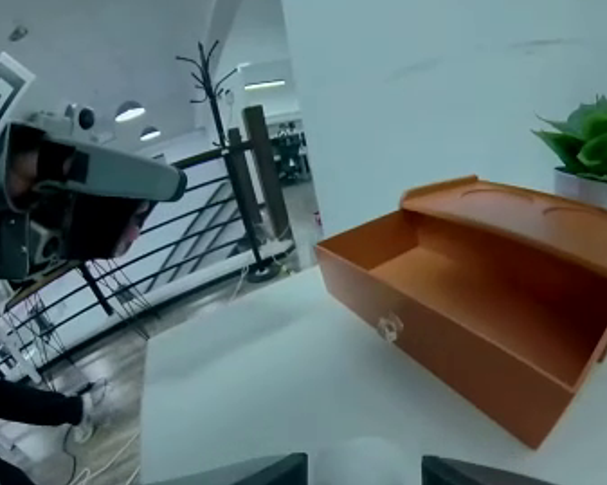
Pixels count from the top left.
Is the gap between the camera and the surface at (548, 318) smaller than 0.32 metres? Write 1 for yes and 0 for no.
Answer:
1
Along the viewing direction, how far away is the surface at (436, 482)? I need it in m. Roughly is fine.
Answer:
Roughly 0.06 metres from the viewpoint.
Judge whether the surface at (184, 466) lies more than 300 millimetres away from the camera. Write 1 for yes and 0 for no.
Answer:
0
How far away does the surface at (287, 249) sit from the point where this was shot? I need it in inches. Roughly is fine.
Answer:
Around 99 inches.
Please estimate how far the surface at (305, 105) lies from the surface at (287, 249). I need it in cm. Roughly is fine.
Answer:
About 149 centimetres apart.
